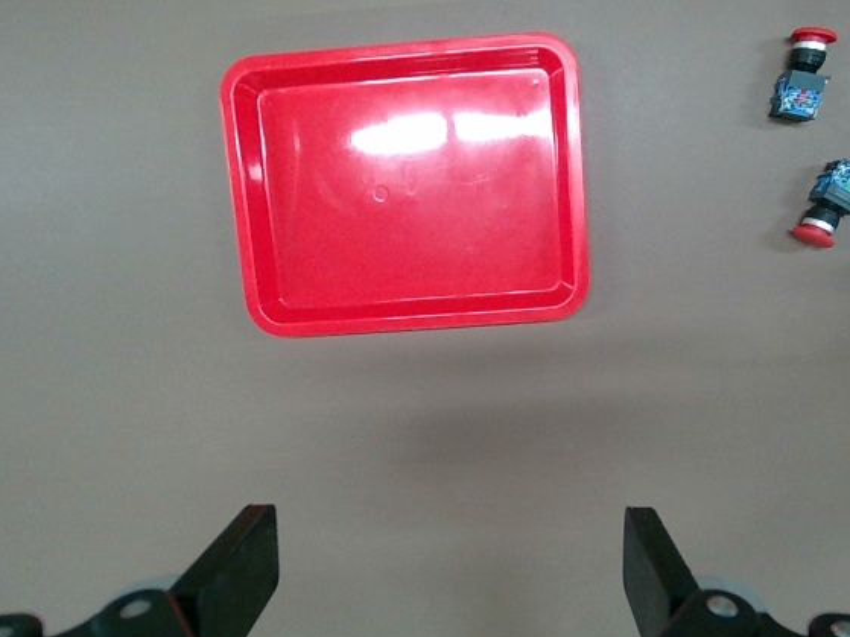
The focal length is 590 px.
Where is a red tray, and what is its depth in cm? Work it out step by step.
Location: (409, 175)
Edge pixels: (232, 198), (581, 173)
Size in the image = √((581 − 232)² + (198 − 173)²) = 350 px
Real size ≈ 33.0 cm
Depth = focal length × real size ÷ size in the image = 590 × 33.0 ÷ 350 = 55.6 cm
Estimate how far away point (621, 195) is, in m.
0.582
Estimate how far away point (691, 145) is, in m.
0.573
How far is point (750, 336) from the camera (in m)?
0.602
